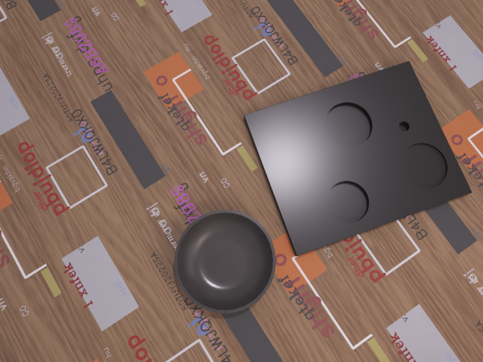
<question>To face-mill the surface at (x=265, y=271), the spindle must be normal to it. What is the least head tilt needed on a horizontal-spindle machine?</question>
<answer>39 degrees</answer>
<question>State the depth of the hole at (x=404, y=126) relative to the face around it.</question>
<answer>8 mm</answer>
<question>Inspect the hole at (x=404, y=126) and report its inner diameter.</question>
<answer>12 mm</answer>
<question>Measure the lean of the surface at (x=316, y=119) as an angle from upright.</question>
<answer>90 degrees</answer>
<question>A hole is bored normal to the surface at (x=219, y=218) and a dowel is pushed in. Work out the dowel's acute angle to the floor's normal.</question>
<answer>51 degrees</answer>
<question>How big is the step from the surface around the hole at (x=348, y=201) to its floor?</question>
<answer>7 mm</answer>
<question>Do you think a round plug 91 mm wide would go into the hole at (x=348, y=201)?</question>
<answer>No</answer>
